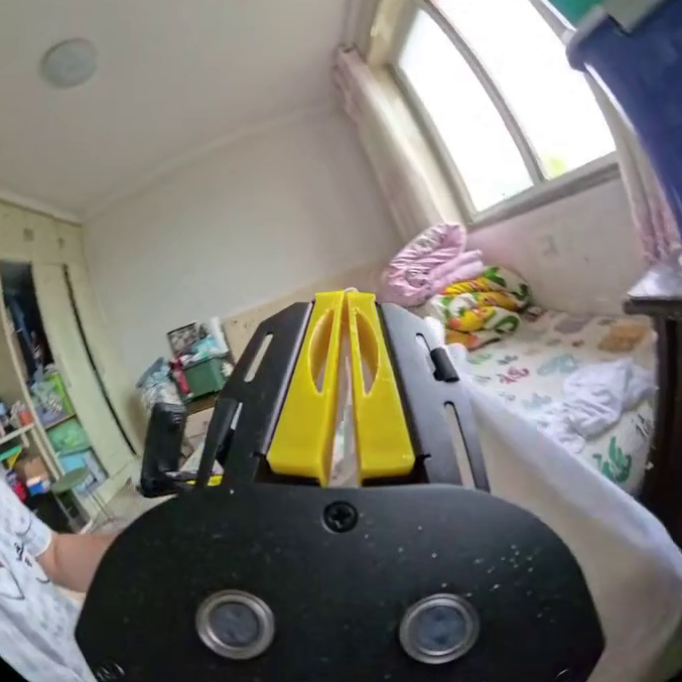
The spot at pixel (x=307, y=459): more than 3 centimeters from the lens or not? (Y/N)
Y

How far is the spot at pixel (x=234, y=445) located from the spot at pixel (x=159, y=315), in centimeters?
336.3

In this photo, does the spot at pixel (x=234, y=445) lie less than 10 centimeters from the point the shot was taken from? (Y/N)
Y

